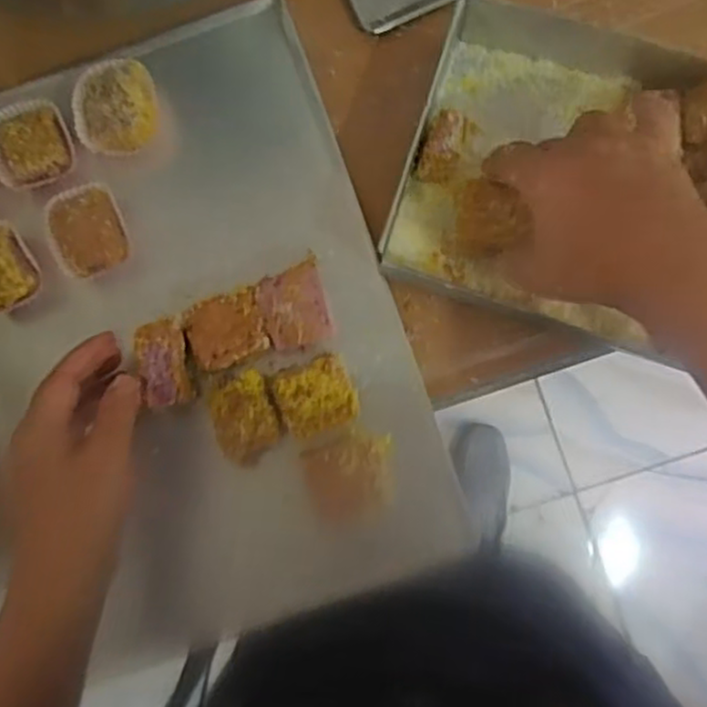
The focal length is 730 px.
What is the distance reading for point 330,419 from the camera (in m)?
0.409

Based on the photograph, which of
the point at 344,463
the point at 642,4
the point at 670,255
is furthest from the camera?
the point at 642,4

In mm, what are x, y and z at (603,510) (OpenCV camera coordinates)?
(420, 264, 1239)

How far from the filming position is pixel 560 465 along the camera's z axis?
4.084ft

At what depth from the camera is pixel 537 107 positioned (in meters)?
0.441

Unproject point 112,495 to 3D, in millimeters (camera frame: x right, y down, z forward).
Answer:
(-117, 69, 353)

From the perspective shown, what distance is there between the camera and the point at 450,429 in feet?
4.125

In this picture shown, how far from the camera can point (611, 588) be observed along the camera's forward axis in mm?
1215

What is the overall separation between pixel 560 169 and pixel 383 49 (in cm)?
16.8

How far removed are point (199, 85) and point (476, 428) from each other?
2.822 feet

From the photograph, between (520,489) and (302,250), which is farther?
(520,489)

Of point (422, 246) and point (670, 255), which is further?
point (422, 246)

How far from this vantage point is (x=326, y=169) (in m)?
0.444

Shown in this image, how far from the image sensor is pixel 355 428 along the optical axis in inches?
16.78

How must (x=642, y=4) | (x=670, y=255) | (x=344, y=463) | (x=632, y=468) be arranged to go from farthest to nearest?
(x=632, y=468), (x=642, y=4), (x=344, y=463), (x=670, y=255)

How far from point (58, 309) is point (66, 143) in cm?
10.3

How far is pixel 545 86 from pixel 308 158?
5.88 inches

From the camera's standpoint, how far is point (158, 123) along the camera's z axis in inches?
17.89

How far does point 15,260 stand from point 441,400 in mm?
263

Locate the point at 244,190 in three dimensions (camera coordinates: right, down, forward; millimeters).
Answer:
(-68, -102, 453)

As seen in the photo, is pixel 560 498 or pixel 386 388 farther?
pixel 560 498

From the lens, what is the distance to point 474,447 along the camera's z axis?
3.934 ft

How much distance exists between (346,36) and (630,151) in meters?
0.200
